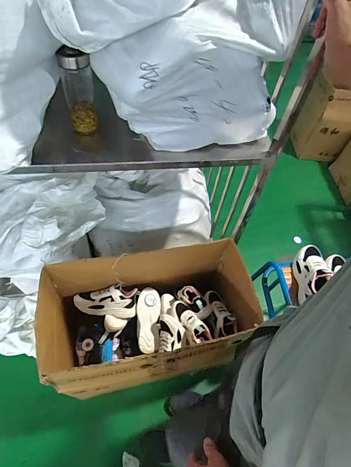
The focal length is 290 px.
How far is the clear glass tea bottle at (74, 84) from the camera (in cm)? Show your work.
Endpoints: (70, 47), (88, 135)
Physical span: about 22.1 cm
Span in pixels = sqrt((88 - 70)^2 + (135 - 47)^2) = 90 px
Depth = focal length * physical span / span in pixels = 290 * 22.1 / 90 = 71.2 cm
